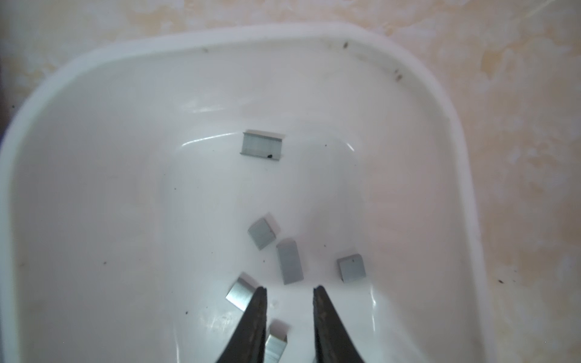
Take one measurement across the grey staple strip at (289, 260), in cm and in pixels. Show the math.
Real span ≈ 2.5 cm
Edge pixels: (285, 241), (294, 282)
Apparent span = sqrt((294 - 285)^2 + (282 - 241)^2) = 42 px
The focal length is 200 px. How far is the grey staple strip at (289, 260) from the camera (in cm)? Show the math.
Depth = focal length * real span / apparent span = 200 * 2.5 / 42 = 11.9 cm
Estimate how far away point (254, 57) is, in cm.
7.9
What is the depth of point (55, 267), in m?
0.076
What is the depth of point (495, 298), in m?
0.143
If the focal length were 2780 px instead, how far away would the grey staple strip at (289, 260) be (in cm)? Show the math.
Depth = focal length * real span / apparent span = 2780 * 2.5 / 42 = 165.5 cm
